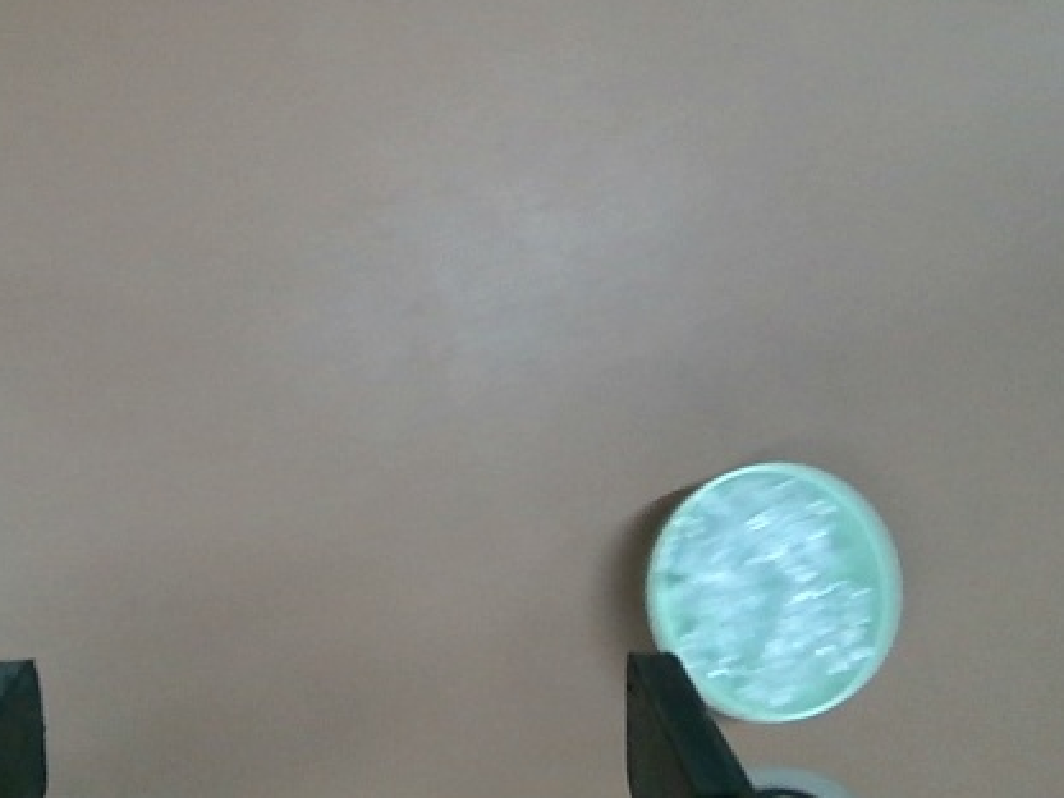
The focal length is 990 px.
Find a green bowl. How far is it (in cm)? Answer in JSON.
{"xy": [773, 576], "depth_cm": 53.7}
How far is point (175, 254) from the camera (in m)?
0.570
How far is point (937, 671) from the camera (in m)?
0.581
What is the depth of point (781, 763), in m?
0.569
